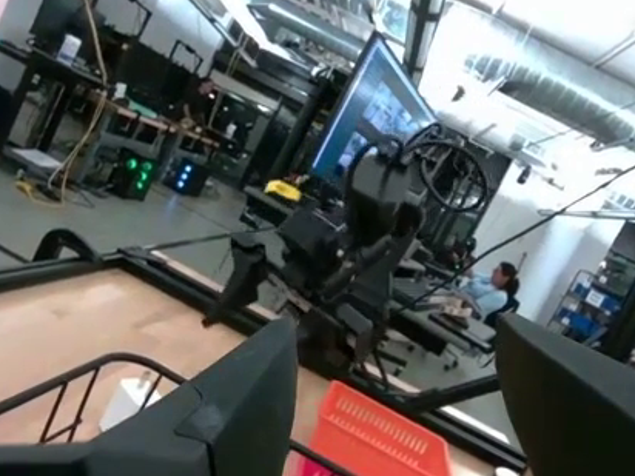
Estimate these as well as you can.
Checking the surface at (564,37) against the surface at (597,261), the farther from the camera turns out to be the surface at (597,261).
The surface at (11,324) has a depth from the camera of 49 cm.
From where the picture was taken, the surface at (572,453) is about 7 cm away.
Subtracting the depth of the surface at (65,285) from that of the surface at (359,79) gives 77 cm.
From where the picture was taken, the surface at (518,205) is about 461 cm away.
The segment joining the surface at (359,79) and the surface at (518,205) has a length of 369 cm.
